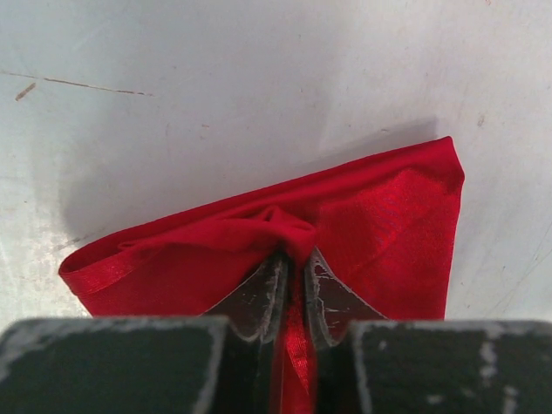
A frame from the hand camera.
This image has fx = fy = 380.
Depth estimate for the surface at <4, 179>, please. [centimetres] No need to be exact.
=> approx. 11 cm
whether the surface at <510, 300> is farther from the viewer than the surface at <137, 32>
(Y/N)
=> Y
Camera distance of the surface at <458, 162>? [centimetres] No need to be exact.
=> approx. 17 cm
does the camera sit more than 33 cm from the surface at <292, 119>
(Y/N)
=> N
How far off is the surface at <137, 32> from the surface at <292, 119>? [centimetres] No need to be exact.
=> approx. 6 cm
Along the viewing direction, how far away is the surface at <279, 66>? [centimetres] No need to be exact.
=> approx. 12 cm
How far from the camera would you say the surface at <67, 246> is? [centimetres] No need to be exact.
=> approx. 12 cm
